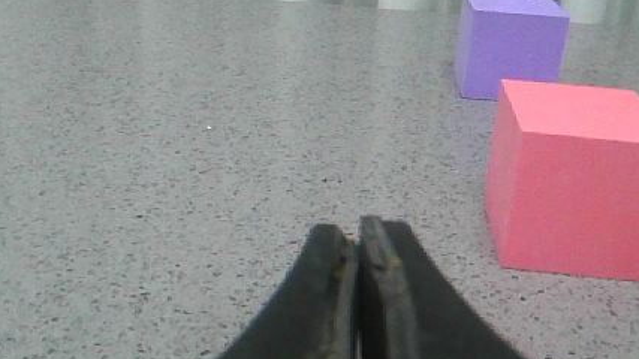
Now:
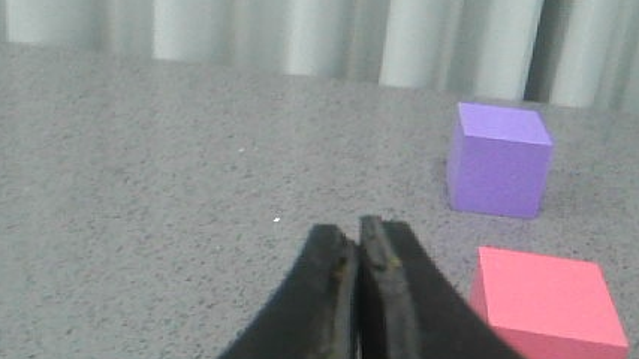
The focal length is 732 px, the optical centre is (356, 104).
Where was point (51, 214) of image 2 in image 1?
[25, 102]
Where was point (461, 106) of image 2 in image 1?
out of view
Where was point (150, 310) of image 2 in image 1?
[135, 175]
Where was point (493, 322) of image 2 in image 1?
[525, 130]
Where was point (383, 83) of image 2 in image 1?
[382, 6]
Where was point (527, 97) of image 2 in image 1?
hidden
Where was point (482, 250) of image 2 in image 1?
[506, 84]
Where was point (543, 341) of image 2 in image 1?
[584, 148]
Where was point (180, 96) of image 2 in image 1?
[166, 16]
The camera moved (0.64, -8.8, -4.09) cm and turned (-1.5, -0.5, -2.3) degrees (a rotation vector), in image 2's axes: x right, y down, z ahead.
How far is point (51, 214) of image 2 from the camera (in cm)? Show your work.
In image 1: (25, 102)
Lens distortion: small
Without the rotation = (25, 102) rotated by (1.5, 0.5, 2.3) degrees = (33, 70)
Shift in y = 70 − 214 = -144 px
Pixels from centre = 70 − 104 = -34 px
Depth = (focal length × move down − pixels from centre × move ahead) / shift = (732 × (-8.8) − (-34) × (-4.09)) / (-144) = (-6441.6 − 139.06) / (-144) = -6580.66 / (-144) = 45.7 cm
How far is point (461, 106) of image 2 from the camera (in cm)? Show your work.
In image 1: out of view, so can't triangulate
Estimated depth ≈ 54.1 cm
